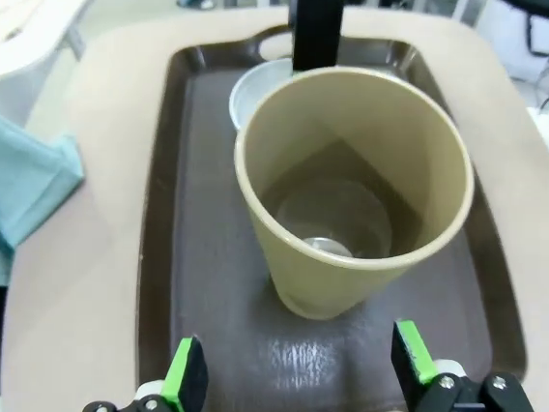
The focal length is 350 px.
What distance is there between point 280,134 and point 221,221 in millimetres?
145

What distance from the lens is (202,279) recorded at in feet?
0.86

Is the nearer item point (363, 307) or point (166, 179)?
point (363, 307)

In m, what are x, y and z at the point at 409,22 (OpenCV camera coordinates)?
(0.197, -0.270, 0.442)

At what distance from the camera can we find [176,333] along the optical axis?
24.3 centimetres

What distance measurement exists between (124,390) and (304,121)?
22.5cm

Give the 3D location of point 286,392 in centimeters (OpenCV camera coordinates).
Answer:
(0.8, 13.0, 22.2)

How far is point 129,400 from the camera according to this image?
217 millimetres

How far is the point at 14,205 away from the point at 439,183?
33.7 cm

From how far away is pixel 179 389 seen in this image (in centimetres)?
9.9

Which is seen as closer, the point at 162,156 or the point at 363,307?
the point at 363,307

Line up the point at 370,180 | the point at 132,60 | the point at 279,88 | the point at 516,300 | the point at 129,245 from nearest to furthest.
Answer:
the point at 279,88, the point at 370,180, the point at 516,300, the point at 129,245, the point at 132,60

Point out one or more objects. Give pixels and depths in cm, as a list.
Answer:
- mat (15, 187): 25.9 cm
- cup (355, 187): 20.1 cm

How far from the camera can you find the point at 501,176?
1.025ft

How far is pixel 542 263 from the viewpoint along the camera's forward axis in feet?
0.87

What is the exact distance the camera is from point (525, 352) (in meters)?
0.20

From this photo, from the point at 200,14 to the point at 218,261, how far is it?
1.205 feet

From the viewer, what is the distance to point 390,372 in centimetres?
22.7
